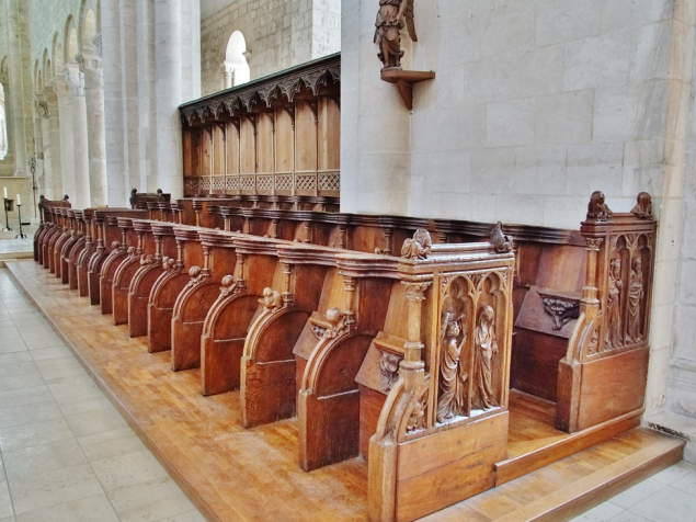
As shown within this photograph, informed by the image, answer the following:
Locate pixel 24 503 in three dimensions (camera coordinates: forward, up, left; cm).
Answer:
(224, -96, 128)

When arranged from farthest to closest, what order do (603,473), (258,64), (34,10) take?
(34,10) > (258,64) > (603,473)

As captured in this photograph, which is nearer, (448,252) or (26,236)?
(448,252)

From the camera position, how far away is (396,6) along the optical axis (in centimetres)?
433

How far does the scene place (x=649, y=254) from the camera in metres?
2.79

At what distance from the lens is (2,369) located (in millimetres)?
3985

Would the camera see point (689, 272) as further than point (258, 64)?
No

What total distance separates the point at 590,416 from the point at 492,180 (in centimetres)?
193

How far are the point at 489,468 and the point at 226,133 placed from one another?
26.1ft

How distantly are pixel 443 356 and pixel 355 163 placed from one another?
347 centimetres

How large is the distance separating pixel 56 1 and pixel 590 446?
1693 centimetres

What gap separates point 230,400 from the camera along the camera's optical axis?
299 centimetres

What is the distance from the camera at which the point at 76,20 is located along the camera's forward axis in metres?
13.2

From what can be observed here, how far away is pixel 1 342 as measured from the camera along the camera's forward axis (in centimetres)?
467

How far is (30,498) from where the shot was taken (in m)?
2.28

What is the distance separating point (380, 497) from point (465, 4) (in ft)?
11.8

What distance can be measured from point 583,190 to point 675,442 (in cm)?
147

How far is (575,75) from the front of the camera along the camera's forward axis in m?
3.31

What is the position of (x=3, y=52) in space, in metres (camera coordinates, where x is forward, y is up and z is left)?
(20.30, 7.46, 12.28)

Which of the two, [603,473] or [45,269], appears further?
[45,269]

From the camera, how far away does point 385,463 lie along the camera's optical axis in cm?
179

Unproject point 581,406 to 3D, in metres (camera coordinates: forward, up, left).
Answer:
(2.51, -0.66, -1.06)

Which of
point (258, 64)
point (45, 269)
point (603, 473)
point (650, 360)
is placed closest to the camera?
point (603, 473)
